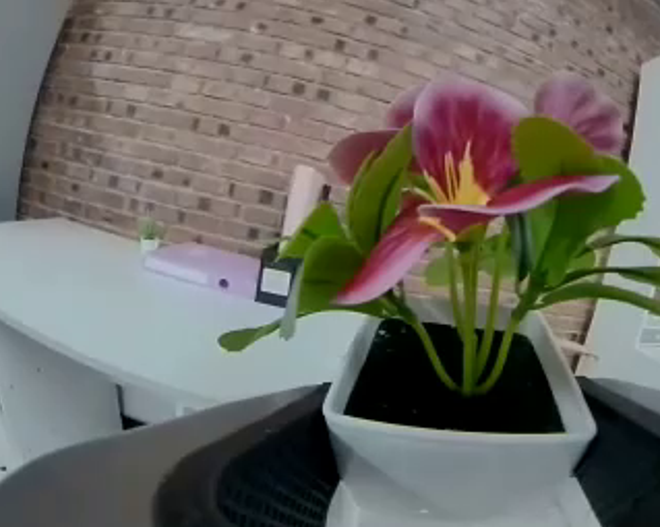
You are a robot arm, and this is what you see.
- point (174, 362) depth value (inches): 21.1
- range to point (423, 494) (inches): 3.7
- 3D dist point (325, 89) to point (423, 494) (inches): 41.3
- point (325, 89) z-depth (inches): 36.8
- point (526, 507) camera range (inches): 3.3
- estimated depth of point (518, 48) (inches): 32.1
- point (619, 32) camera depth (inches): 28.1
